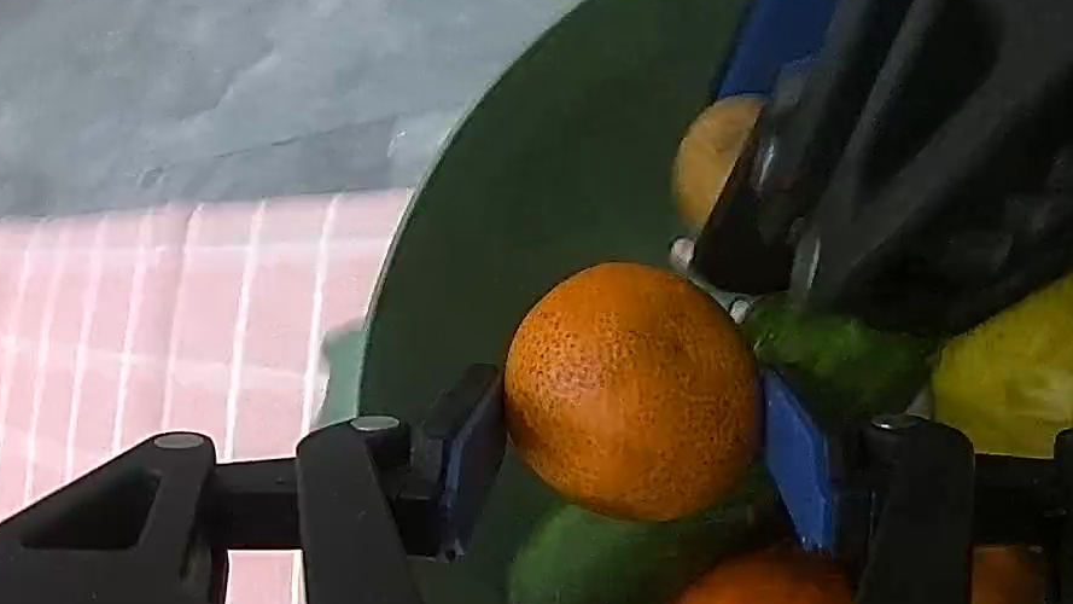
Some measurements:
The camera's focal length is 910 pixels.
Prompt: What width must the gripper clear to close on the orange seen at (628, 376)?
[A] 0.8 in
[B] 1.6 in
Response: [B] 1.6 in

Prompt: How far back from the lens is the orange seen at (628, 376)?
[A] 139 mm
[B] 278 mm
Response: [A] 139 mm

